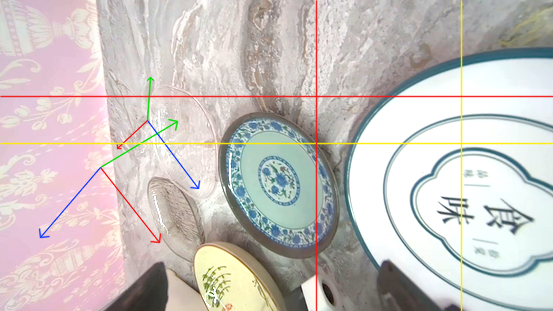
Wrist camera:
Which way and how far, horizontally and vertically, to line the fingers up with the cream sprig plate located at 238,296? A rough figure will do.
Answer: 5 cm to the left and 28 cm down, then it's aligned.
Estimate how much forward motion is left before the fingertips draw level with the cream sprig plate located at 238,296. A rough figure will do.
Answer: 17 cm more.
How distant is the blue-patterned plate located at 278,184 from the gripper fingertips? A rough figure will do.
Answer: About 17 cm.
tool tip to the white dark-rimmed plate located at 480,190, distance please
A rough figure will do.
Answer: 15 cm from the fingertips.
